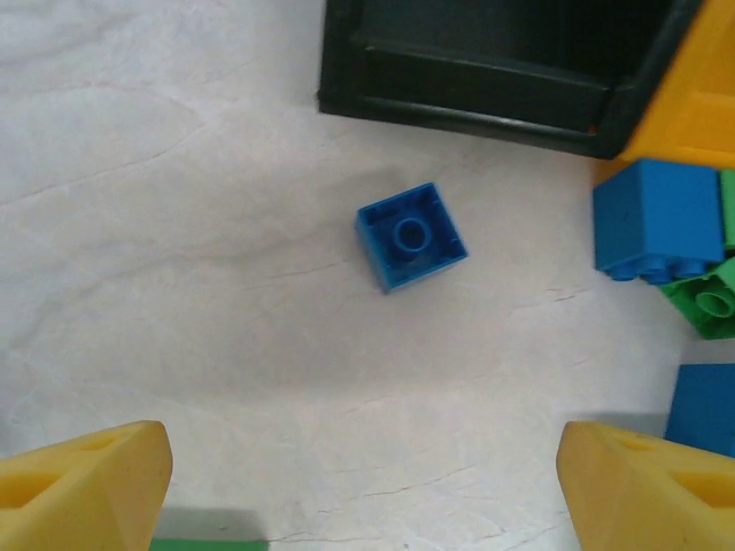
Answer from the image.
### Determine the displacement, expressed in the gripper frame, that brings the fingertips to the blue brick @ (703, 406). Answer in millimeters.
132 mm right, 48 mm down, 65 mm forward

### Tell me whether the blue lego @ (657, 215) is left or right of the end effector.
right

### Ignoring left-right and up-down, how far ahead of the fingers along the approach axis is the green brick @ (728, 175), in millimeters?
approximately 107 mm

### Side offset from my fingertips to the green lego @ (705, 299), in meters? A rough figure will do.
0.14 m right

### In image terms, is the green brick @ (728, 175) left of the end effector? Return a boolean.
false

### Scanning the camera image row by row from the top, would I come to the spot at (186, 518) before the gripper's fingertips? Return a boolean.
false

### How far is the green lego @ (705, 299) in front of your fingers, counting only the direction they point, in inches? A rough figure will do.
approximately 4 in

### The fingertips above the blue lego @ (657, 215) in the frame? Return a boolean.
false

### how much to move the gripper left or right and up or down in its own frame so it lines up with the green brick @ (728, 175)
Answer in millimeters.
144 mm right, 31 mm up

